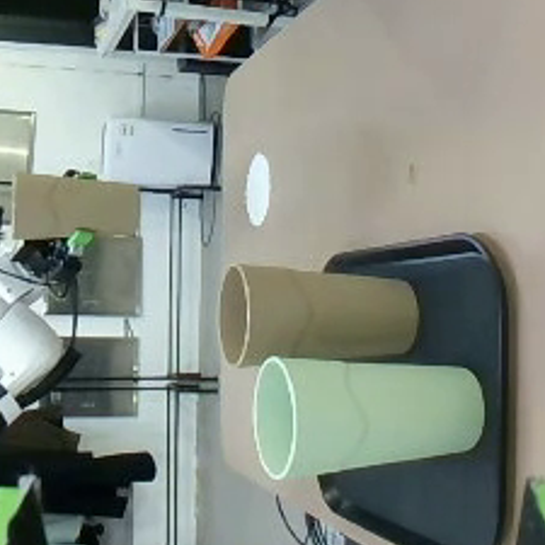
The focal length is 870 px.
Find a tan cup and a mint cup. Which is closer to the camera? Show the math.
Tan cup: at (274, 311), depth ≈ 68.2 cm
Mint cup: at (323, 415), depth ≈ 58.0 cm
Comparison: 58.0 < 68.2
Closer to the camera: mint cup
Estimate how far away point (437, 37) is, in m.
0.716
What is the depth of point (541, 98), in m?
0.578
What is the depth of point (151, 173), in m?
4.550
